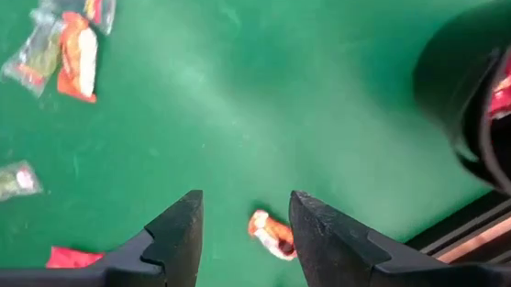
Query: I need to line up with the black cup at <471, 85>. How far sideways in inches? Just the number. Count right as positive.
Result: +5.0
Query: Given the wrist camera frame, should the end effector be moved up or down to point directly at the black cup at <471, 85>?
Result: up
Query: Does the TCP fall short of the black cup at <471, 85> after 5 in along its heading? True or false?
Result: false
